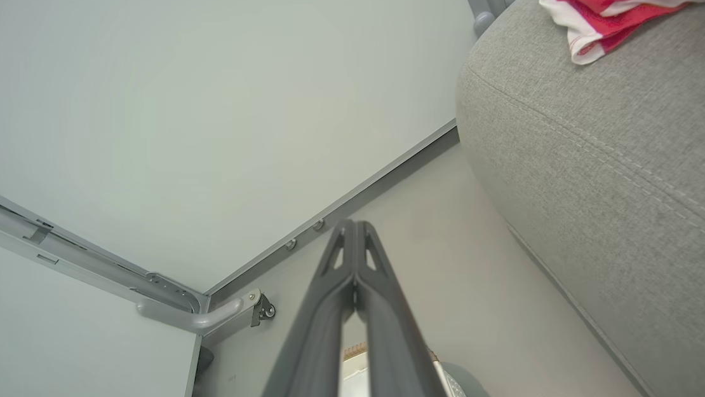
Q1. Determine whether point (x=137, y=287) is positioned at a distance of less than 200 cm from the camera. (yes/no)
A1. Yes

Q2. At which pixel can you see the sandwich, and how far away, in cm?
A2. I can't see the sandwich here.

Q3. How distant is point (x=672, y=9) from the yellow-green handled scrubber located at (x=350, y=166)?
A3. I can't answer that: there isn't a yellow-green handled scrubber in the photo.

